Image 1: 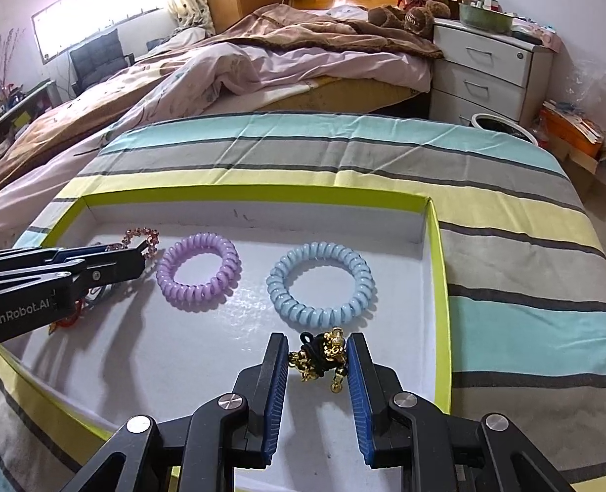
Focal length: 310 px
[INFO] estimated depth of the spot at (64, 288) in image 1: 3.8 inches
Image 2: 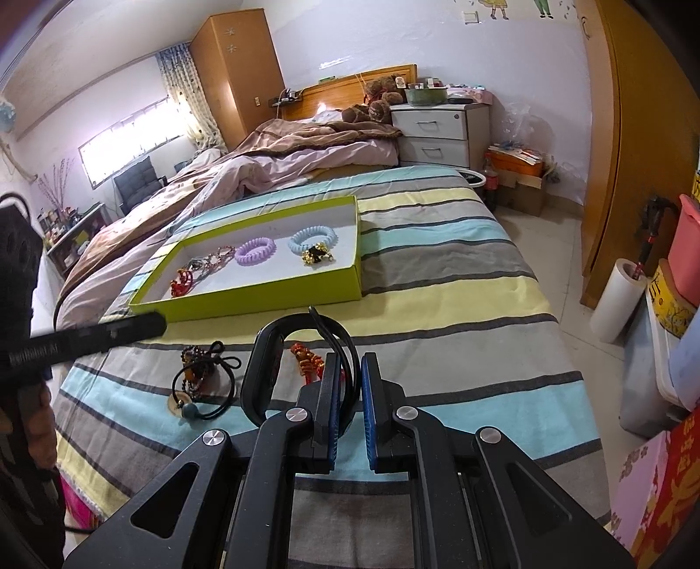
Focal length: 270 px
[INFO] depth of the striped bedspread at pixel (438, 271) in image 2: 8.8 inches
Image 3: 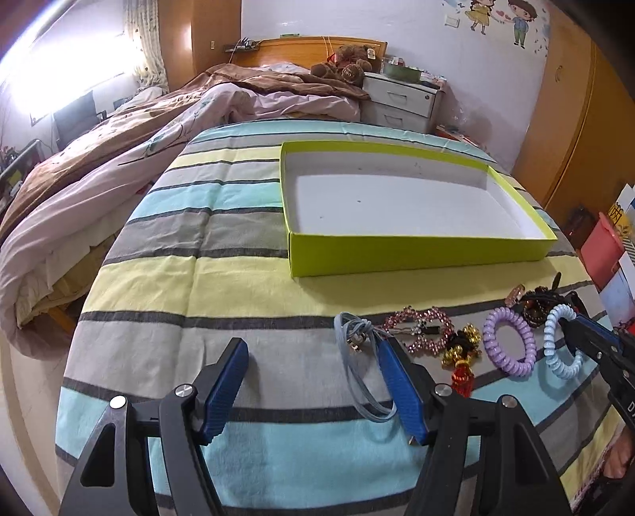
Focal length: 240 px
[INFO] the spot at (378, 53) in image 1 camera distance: 33.1 inches
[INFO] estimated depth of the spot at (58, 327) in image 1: 6.2 inches
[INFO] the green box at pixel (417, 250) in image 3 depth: 5.6 inches
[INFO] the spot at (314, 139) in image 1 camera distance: 10.9 inches
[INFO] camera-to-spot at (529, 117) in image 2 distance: 37.9 inches
